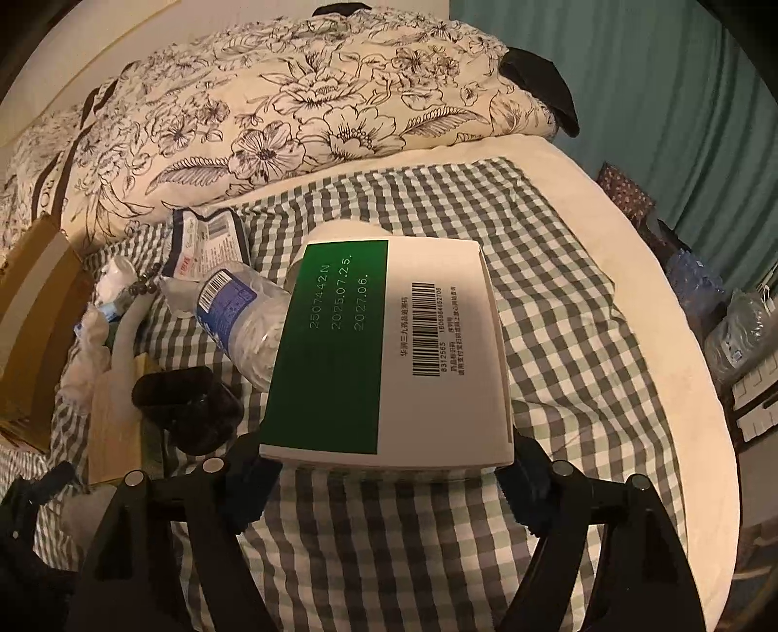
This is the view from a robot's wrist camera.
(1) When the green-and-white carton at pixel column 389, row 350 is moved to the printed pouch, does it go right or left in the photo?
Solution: left
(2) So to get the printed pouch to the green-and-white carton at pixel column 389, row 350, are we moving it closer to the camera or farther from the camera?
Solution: closer
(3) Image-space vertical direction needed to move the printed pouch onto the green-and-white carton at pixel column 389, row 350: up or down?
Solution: down
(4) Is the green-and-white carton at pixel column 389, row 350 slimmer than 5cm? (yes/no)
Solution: no
